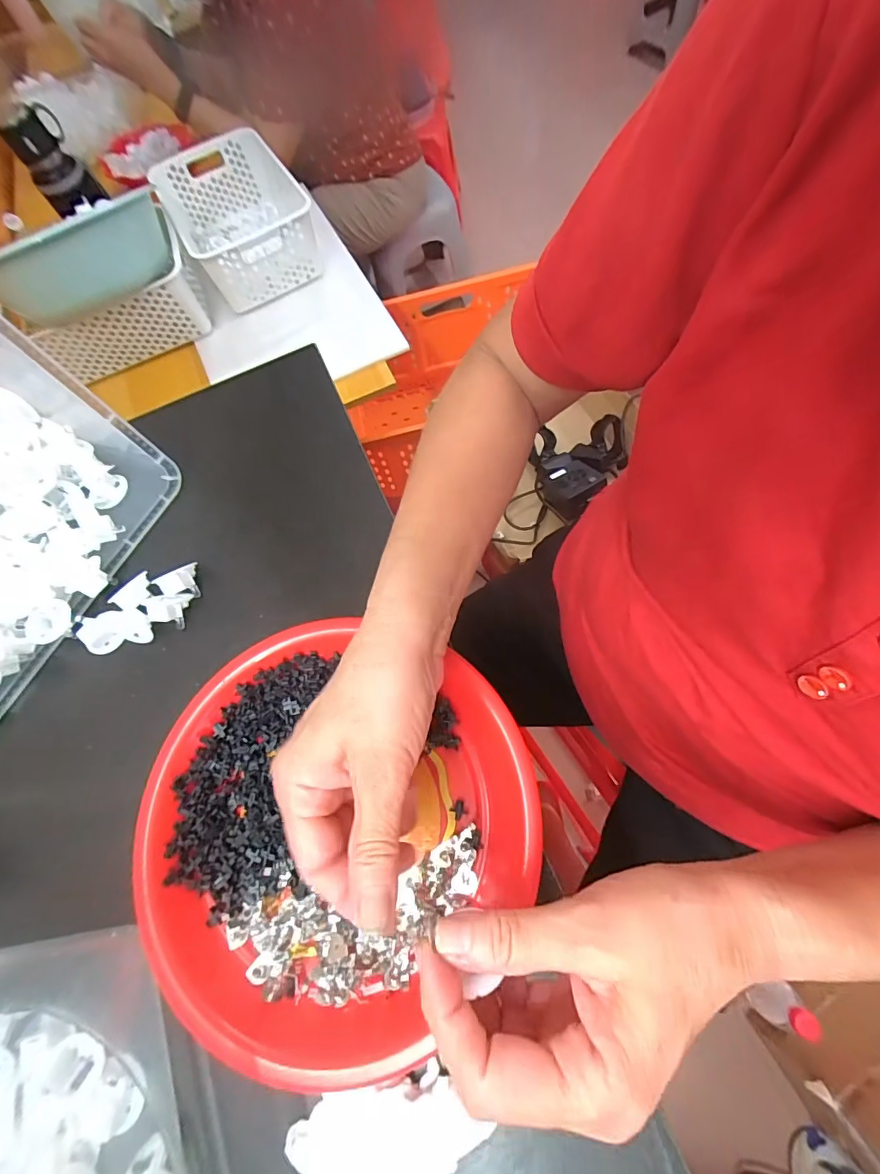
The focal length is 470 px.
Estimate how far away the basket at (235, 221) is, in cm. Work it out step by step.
Opposite edges: (202, 141), (286, 295)
True size ≈ 31.7 cm
Apparent size = √((286 − 202)² + (295 − 141)²) = 175 px
Depth = focal length × true size / apparent size = 470 × 31.7 / 175 = 85.1 cm
